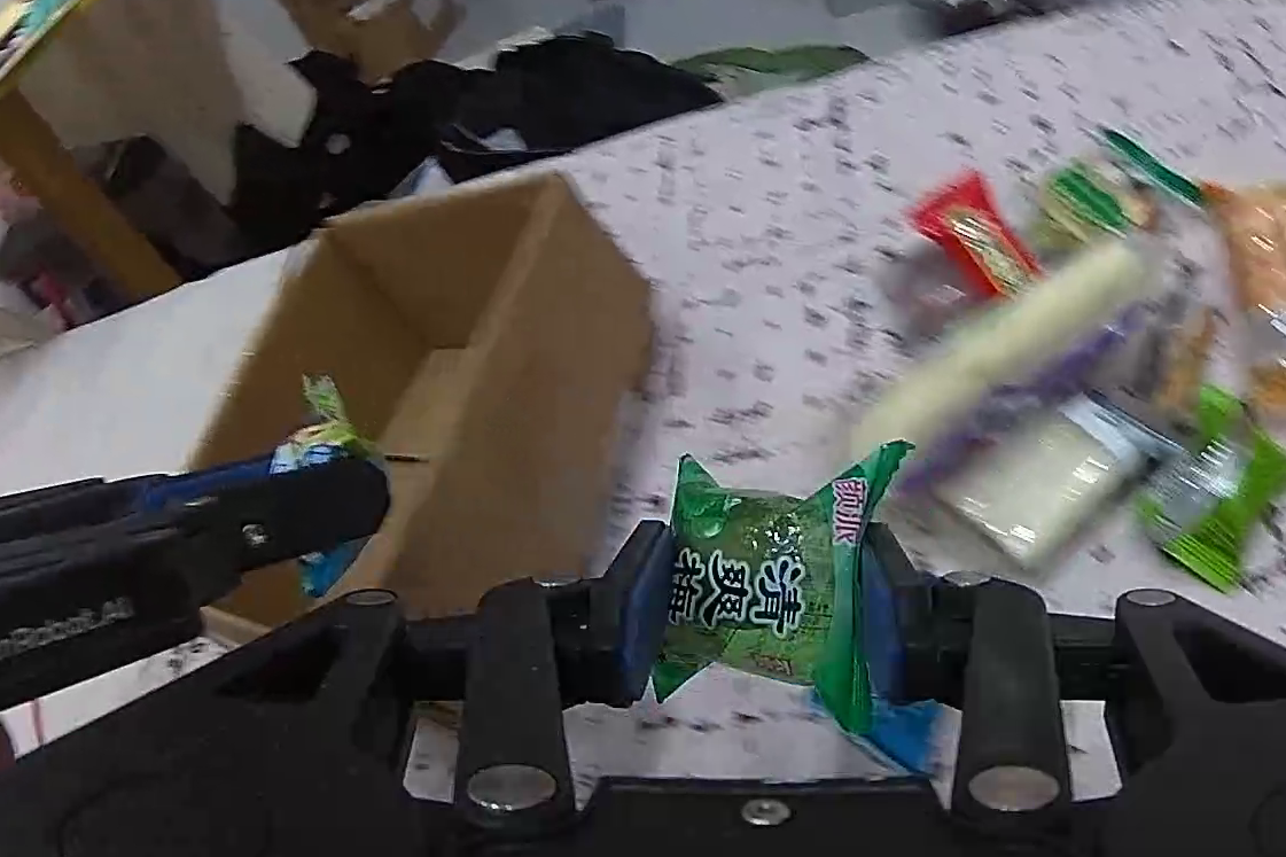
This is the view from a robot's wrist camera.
**I want a half-size crop that includes the long white roll. Which half do I discard, right or left?**
Left

**Counting pixel columns from the left edge, does the long white roll come before the middle column?**
No

